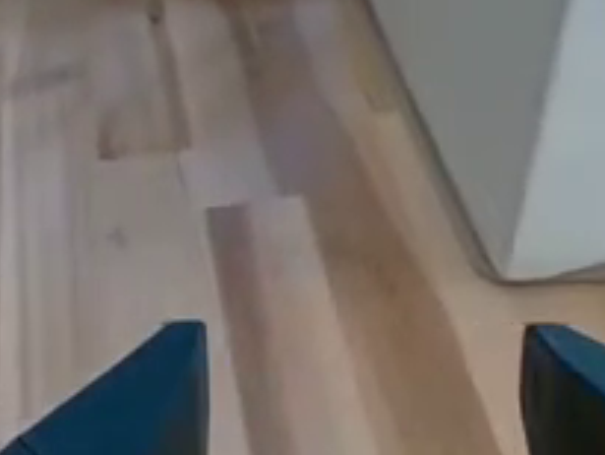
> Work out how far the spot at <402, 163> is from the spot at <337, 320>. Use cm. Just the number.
9.8
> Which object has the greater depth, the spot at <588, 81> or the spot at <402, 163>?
spot at <402, 163>
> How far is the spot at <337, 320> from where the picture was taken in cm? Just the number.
38.3
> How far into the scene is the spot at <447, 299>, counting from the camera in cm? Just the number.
39.2
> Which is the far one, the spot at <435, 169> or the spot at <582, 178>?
spot at <435, 169>
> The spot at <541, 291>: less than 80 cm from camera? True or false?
True.
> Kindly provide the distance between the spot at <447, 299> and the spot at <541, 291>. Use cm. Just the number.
4.0
